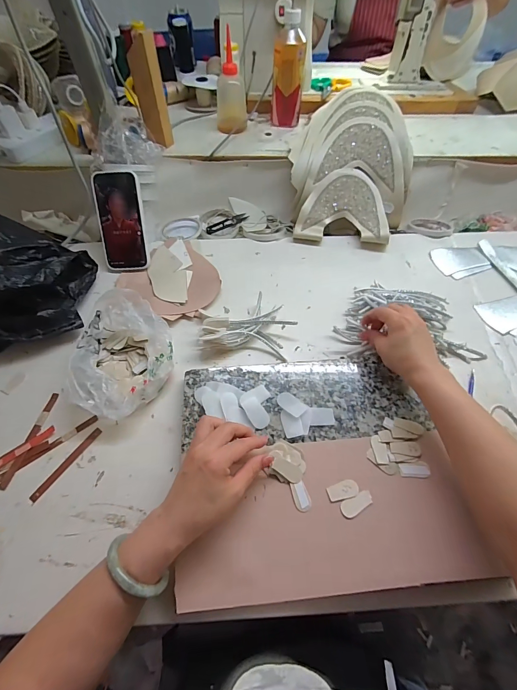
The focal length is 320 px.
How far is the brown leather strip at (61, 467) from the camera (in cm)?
42.5
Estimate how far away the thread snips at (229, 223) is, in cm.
69.8
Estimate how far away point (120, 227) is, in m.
0.575
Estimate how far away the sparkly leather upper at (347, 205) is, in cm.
63.8
